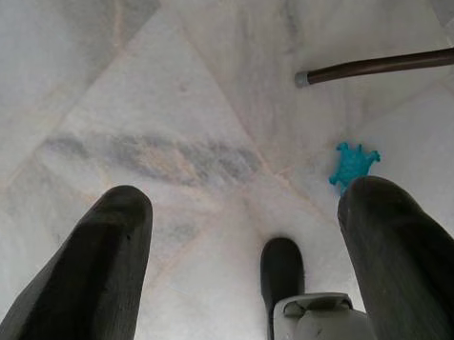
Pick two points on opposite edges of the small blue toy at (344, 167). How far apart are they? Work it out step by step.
Actual size ~ 7.2 cm
Opposite edges: (330, 182), (362, 150)
Size in the image = sqrt((362 - 330)**2 + (182 - 150)**2) = 45 px
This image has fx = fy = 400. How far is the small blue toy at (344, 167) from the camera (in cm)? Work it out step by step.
Depth = focal length * actual size / size in the image = 400 * 7.2 / 45 = 64.0 cm
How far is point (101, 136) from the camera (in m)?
0.697
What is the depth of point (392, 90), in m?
0.659
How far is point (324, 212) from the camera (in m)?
0.655
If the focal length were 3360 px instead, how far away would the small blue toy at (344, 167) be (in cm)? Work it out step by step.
Depth = focal length * actual size / size in the image = 3360 * 7.2 / 45 = 537.6 cm
